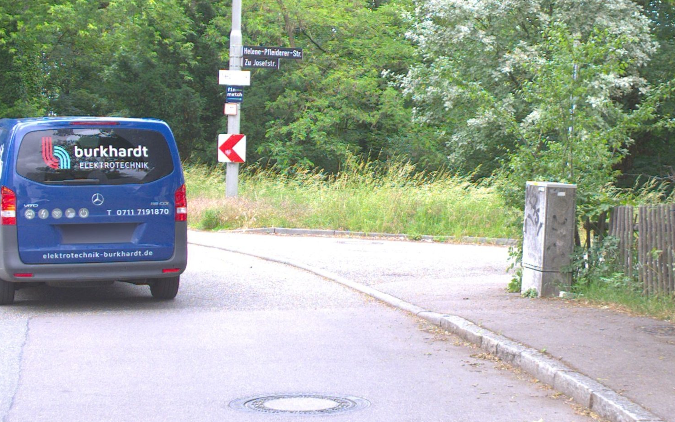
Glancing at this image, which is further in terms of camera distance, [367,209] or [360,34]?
[360,34]

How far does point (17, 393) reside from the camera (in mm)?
9702

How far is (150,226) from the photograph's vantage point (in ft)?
47.8

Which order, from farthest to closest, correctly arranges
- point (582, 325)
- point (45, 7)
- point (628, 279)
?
point (45, 7) → point (628, 279) → point (582, 325)

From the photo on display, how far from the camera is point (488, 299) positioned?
14.9 metres

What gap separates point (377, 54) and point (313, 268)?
19654 millimetres

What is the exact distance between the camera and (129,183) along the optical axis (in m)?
14.5

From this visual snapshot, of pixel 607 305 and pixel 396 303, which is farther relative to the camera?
pixel 396 303

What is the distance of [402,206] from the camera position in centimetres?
2628

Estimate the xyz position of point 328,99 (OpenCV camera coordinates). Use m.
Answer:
(-0.21, -2.55, 35.93)

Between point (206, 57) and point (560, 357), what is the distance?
95.0 feet

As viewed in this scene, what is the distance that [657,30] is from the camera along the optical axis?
101 ft

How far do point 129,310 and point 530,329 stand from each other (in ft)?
14.4

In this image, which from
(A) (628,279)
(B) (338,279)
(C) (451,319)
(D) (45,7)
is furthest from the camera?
(D) (45,7)

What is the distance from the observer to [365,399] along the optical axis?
958cm

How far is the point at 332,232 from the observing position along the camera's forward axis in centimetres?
2593

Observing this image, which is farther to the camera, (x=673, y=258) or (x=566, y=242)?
(x=566, y=242)

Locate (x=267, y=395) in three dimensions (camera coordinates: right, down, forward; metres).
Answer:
(-0.43, 1.14, 9.68)

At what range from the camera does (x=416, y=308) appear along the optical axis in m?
14.7

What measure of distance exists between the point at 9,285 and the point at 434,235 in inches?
462

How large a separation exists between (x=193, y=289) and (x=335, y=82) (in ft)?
73.3

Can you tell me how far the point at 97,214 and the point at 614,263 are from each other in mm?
4929

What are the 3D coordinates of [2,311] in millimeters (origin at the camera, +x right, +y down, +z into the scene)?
(-3204, 949, 14917)
